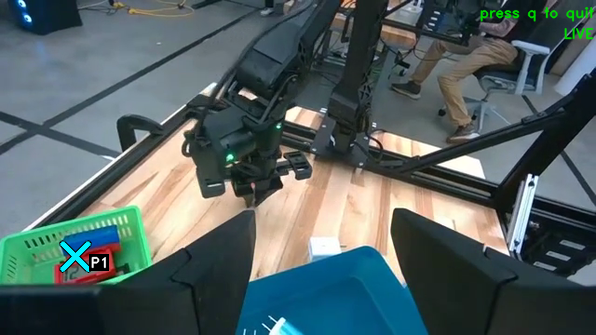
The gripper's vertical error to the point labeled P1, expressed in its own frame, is 7 inches down.
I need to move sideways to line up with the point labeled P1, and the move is 12 inches left.
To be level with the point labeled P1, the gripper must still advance 9 inches.
